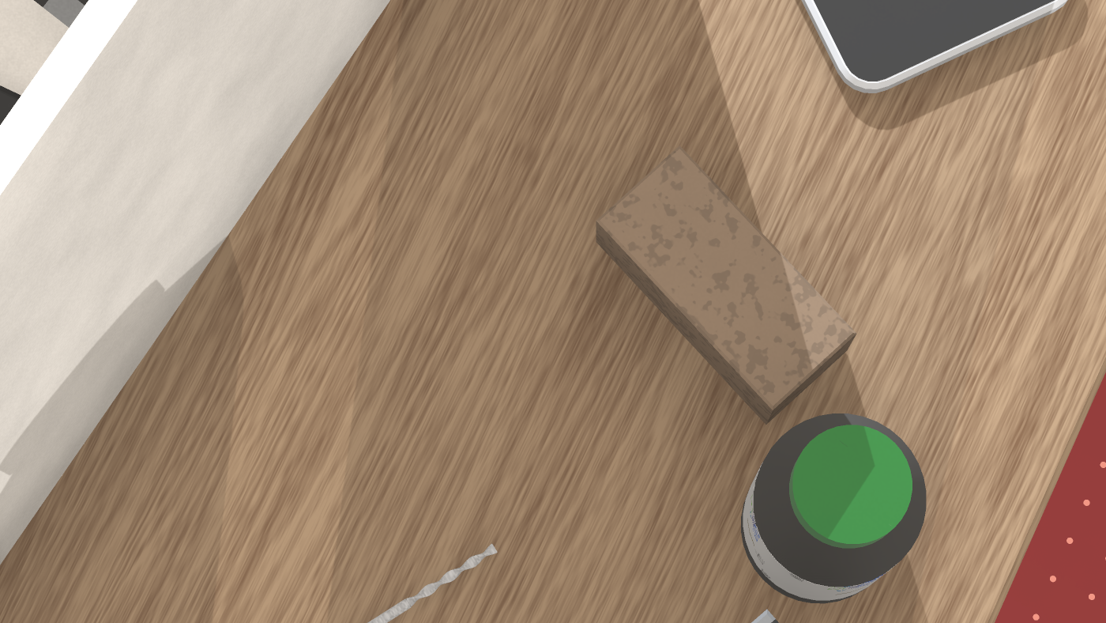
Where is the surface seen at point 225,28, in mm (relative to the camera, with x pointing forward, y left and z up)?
(729, 81, 70)

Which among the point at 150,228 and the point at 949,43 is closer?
the point at 150,228

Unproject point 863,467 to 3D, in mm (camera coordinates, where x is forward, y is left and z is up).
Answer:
(735, -78, -39)

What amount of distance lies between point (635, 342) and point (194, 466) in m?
0.133

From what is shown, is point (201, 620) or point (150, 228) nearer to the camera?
point (150, 228)

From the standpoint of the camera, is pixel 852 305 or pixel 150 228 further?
pixel 852 305

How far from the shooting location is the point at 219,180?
81.6cm

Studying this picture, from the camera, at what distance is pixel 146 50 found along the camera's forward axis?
0.678 m

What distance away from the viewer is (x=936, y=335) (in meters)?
0.857

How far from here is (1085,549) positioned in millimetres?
1571

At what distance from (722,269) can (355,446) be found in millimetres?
120

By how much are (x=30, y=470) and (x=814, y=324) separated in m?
0.223

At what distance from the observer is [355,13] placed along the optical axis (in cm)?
84.5

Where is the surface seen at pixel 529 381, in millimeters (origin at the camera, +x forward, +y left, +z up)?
(857, 7, -20)

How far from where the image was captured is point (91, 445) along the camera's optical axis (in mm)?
856

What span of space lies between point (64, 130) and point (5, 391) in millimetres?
109

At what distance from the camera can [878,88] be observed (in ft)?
2.829

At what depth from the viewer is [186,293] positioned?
0.861 meters

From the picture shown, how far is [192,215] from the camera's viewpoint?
81.1 cm

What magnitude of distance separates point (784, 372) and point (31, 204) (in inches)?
9.53

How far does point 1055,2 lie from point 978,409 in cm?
12.2
